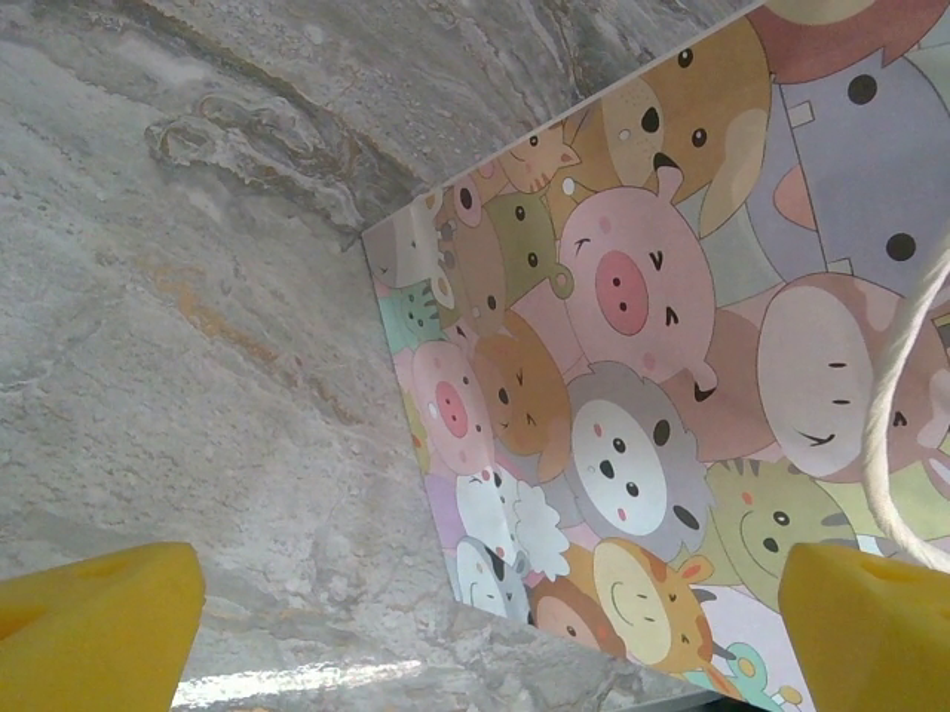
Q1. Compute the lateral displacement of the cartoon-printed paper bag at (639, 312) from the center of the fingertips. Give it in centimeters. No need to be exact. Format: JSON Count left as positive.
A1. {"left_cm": -5}

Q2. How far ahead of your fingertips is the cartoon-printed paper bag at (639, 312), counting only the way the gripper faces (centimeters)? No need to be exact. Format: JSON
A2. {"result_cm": 10}

